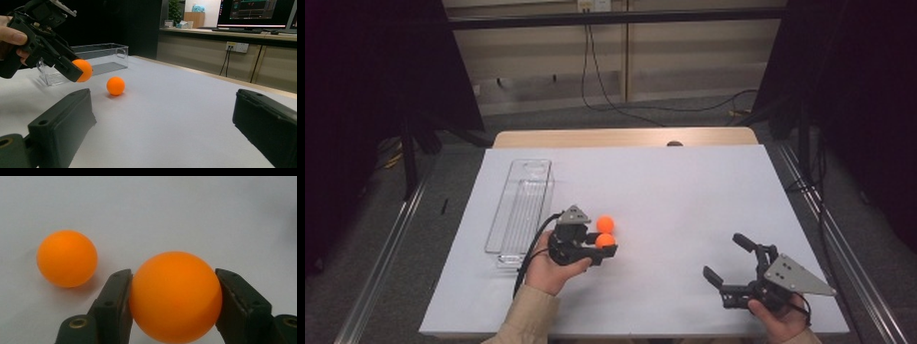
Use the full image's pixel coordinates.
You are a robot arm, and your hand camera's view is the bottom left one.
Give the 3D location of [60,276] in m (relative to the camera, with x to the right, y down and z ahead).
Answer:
(-0.057, 0.011, 0.139)

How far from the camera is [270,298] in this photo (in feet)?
0.661

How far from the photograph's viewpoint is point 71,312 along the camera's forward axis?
5.99 inches

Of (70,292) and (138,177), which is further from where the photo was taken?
(138,177)

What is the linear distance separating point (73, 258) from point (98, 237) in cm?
6.1

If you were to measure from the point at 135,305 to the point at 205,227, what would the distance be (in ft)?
0.587

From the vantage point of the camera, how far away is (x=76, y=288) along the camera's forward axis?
0.163 metres

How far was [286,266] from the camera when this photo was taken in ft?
0.761

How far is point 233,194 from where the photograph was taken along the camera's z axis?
28.8cm

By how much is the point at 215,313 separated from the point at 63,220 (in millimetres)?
169

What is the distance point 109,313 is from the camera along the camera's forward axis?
6.8 centimetres

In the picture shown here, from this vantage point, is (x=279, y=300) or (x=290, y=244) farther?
(x=290, y=244)

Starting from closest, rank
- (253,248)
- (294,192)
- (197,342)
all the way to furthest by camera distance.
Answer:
(197,342) < (253,248) < (294,192)

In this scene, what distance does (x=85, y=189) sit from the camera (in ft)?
0.747

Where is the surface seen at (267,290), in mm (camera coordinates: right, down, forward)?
(118, 30, 207)

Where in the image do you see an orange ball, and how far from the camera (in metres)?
(175, 297), 0.069 metres

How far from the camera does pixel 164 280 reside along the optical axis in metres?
0.071

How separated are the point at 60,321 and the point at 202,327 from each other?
0.365 feet
